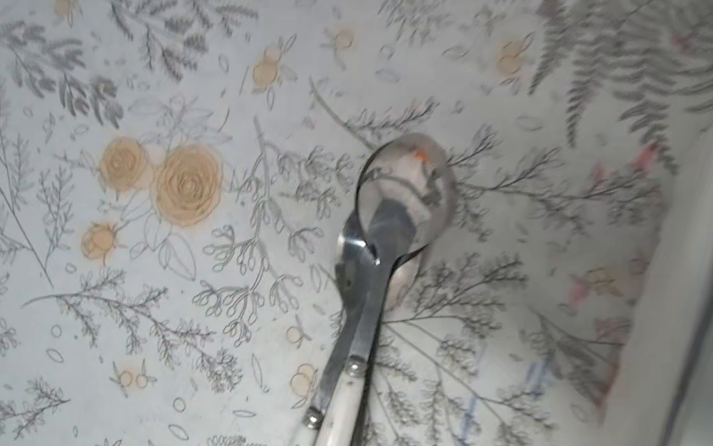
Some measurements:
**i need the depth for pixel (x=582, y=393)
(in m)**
about 0.180m

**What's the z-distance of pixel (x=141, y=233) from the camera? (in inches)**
about 9.2in

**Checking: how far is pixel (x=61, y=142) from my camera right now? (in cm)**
about 25.4cm

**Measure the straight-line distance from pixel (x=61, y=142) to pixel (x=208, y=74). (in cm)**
about 9.2cm

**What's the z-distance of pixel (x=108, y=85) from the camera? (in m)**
about 0.252m

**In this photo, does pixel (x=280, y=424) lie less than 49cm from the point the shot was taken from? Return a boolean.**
true

